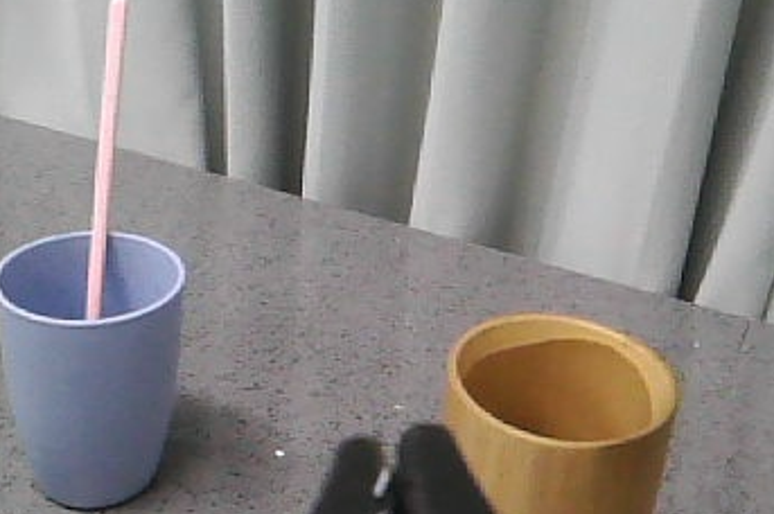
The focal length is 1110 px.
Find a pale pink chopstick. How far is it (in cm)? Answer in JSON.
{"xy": [116, 3], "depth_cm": 49.0}
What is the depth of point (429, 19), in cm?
74.5
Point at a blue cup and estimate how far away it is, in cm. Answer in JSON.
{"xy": [91, 384], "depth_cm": 44.6}
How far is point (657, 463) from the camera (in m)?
0.371
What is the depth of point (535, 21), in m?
0.712
